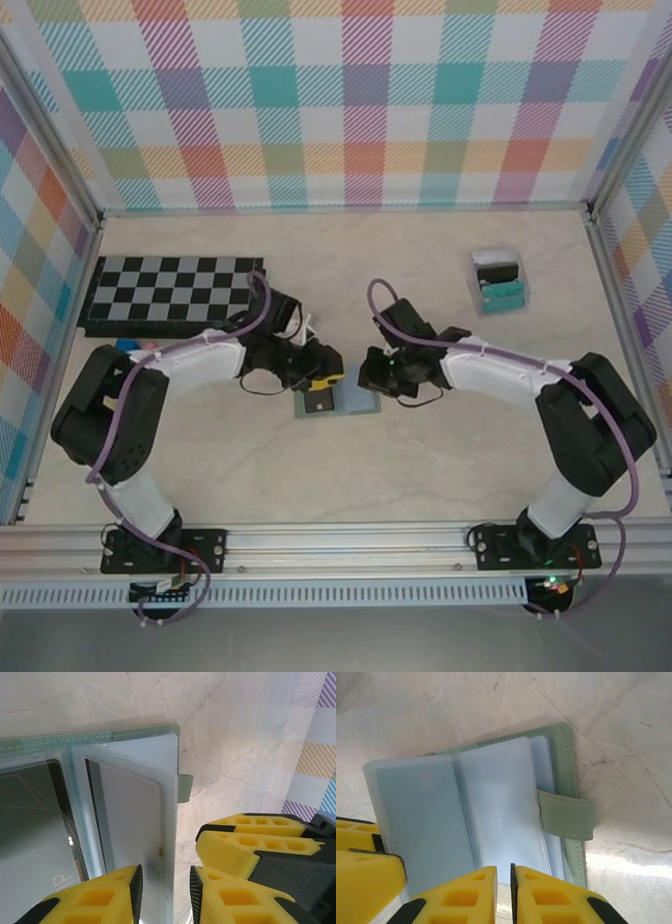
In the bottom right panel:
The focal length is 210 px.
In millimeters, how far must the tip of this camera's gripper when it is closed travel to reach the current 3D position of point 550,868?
42

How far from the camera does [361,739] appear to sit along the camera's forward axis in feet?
0.674

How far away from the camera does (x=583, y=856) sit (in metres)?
0.119

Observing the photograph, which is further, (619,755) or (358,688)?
(358,688)

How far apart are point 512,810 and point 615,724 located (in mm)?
69

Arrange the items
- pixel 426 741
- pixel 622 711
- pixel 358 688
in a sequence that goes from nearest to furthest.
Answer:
1. pixel 622 711
2. pixel 426 741
3. pixel 358 688

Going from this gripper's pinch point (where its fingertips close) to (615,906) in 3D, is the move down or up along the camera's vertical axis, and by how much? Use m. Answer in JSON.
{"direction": "down", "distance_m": 0.028}

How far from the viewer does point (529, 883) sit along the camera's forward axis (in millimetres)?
71

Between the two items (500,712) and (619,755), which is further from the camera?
(500,712)

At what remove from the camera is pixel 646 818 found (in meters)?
0.101

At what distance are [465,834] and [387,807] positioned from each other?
0.193 ft

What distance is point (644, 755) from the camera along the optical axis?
0.095m

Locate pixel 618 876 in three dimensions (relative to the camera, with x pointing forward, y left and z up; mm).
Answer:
(114, -65, -44)

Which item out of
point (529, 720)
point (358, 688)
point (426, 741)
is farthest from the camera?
point (358, 688)

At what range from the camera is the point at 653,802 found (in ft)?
0.321

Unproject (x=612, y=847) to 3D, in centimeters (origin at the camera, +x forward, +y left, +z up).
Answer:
(11.2, -6.1, -2.7)

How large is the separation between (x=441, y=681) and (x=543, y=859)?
135 millimetres

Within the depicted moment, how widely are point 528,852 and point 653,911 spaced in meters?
0.072

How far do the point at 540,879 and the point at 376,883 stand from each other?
6.4 centimetres

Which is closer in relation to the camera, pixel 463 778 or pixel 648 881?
pixel 648 881

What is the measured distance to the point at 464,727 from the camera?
5.55 inches

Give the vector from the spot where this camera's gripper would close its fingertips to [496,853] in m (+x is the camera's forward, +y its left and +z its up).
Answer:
(0.047, 0.005, -0.002)

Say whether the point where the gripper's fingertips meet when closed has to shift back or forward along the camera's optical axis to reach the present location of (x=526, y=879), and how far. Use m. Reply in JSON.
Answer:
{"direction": "back", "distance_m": 0.018}

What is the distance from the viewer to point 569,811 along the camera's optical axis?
4.09 inches

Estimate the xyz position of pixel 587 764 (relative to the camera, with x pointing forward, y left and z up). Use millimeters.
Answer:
(108, -45, 18)

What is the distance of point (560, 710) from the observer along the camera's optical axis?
0.355 feet

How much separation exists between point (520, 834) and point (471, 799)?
0.133ft
